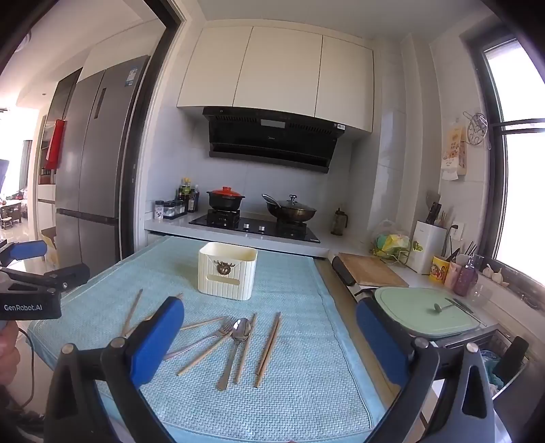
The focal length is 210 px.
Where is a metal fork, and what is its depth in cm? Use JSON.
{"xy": [228, 326], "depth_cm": 45.1}
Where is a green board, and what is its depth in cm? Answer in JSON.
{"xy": [409, 306], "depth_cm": 47.6}
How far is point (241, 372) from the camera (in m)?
0.322
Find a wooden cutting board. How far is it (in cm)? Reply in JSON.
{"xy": [370, 271], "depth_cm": 73.1}
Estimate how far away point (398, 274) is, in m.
0.795
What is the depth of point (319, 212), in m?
1.580
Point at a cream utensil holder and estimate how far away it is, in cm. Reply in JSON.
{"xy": [226, 266], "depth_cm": 55.5}
